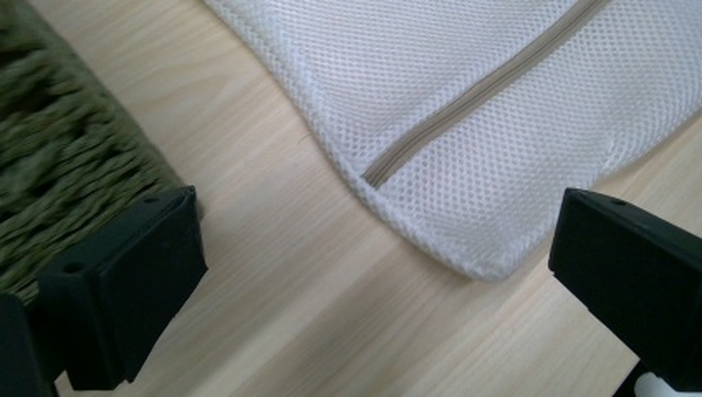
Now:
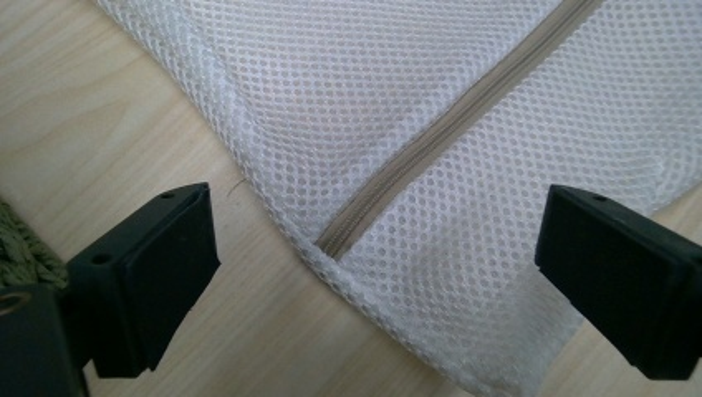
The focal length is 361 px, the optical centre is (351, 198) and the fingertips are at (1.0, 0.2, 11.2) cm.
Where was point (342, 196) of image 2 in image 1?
[383, 145]
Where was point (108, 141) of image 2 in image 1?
[213, 101]
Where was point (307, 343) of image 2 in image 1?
[350, 247]
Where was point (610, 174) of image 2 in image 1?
[574, 145]
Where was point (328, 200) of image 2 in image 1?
[373, 147]
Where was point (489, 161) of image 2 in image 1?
[488, 132]
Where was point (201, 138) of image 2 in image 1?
[280, 103]
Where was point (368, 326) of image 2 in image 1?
[396, 238]
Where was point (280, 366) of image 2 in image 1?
[330, 261]
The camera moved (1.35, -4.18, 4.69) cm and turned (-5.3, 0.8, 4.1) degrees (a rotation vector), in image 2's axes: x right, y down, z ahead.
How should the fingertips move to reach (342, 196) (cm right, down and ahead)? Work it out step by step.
Same point in image 1: (383, 145)
Lens distortion: small
Corrected for the turn = (383, 145) rotated by (5.3, -0.8, -4.1) degrees = (373, 108)
Disparity in y = 108 - 196 = -88 px
Pixels from centre = 108 - 198 = -90 px
Depth = (focal length · move down - pixels from centre · move ahead) / disparity = (361 · (-4.18) - (-90) · 4.69) / (-88) = (-1508.98 - (-422.1)) / (-88) = -1086.88 / (-88) = 12.4 cm
Right of the camera = (x - centre x) · depth / focal length = (342 - 351) · 12.4 / 361 = -0.3 cm
Down from the camera = (y - centre y) · depth / focal length = (196 - 198) · 12.4 / 361 = -0.1 cm
Offset = (right, down, depth) - fingertips = (-0.3, -0.1, 12.4) - (1.0, 0.2, 11.2) = (-1.3, -0.3, 1.2) cm
Would the fingertips close on that exact spot? maybe
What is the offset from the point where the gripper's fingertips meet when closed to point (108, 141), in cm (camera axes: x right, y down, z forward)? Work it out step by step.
Same point in image 1: (213, 101)
Lens distortion: small
Corrected for the turn = (213, 101) rotated by (5.3, -0.8, -4.1) degrees = (195, 74)
Disparity in x = 195 - 108 = 87 px
Pixels from centre = 195 - 351 = -156 px
Depth = (focal length · move right - pixels from centre · move ahead) / disparity = (361 · 1.35 - (-156) · 4.69) / 87 = (487.35 - (-731.64)) / 87 = 1218.99 / 87 = 14.0 cm
Right of the camera = (x - centre x) · depth / focal length = (108 - 351) · 14.0 / 361 = -9.4 cm
Down from the camera = (y - centre y) · depth / focal length = (141 - 198) · 14.0 / 361 = -2.2 cm
Offset = (right, down, depth) - fingertips = (-9.4, -2.2, 14.0) - (1.0, 0.2, 11.2) = (-10.4, -2.4, 2.8) cm
Would the fingertips close on that exact spot? no
